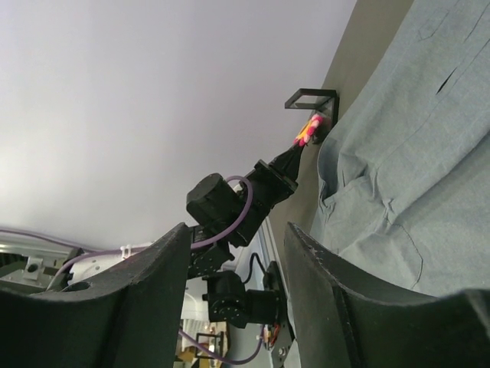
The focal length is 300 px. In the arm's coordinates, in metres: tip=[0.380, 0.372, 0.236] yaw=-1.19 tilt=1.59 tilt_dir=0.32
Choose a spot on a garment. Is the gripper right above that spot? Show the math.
Garment: at (403, 211)
Spot straight below the gripper: right of the image
Error right in the image ≈ -0.055 m
Error up in the image ≈ 0.105 m
Image right, in the arm's axes = (cos(yaw), sin(yaw)) = (cos(-1.19), sin(-1.19)) = (0.372, -0.928)
Image up, in the arm's axes = (-sin(yaw), cos(yaw)) = (0.928, 0.372)
Move = error right * image right + error up * image up = -0.055 * (0.372, -0.928) + 0.105 * (0.928, 0.372) = (0.077, 0.090) m
Target = tip + move = (0.380, 0.372) + (0.077, 0.090) = (0.457, 0.462) m
Length of the move = sqrt(0.077^2 + 0.090^2) = 0.118 m
Lined up (within 0.02 m)? 0.118 >= 0.02, so no
